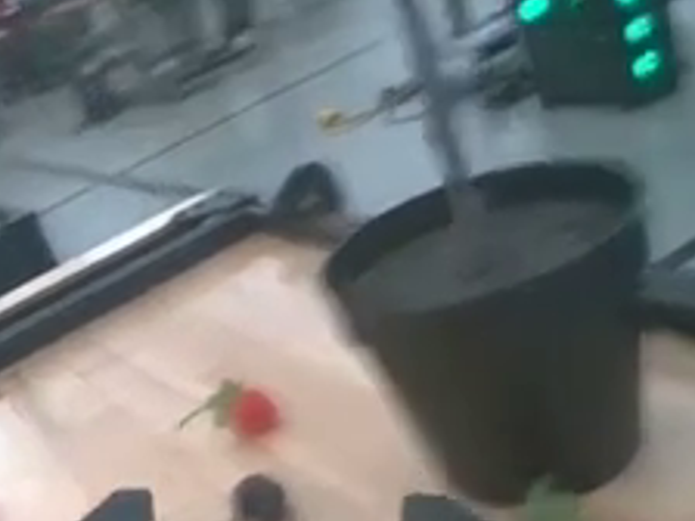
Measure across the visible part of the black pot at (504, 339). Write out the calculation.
True size: about 9.1 cm
Opposite edges: (374, 356), (638, 315)
Size in the image = sqrt((638 - 374)^2 + (356 - 315)^2) = 267 px
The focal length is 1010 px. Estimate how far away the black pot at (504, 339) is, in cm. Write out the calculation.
Distance = focal length * true size / size in the image = 1010 * 9.1 / 267 = 34.4 cm
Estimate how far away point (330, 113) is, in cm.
363.1
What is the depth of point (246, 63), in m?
4.555
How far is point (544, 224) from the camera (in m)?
0.387
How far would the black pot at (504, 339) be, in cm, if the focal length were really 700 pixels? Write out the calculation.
Distance = focal length * true size / size in the image = 700 * 9.1 / 267 = 23.9 cm
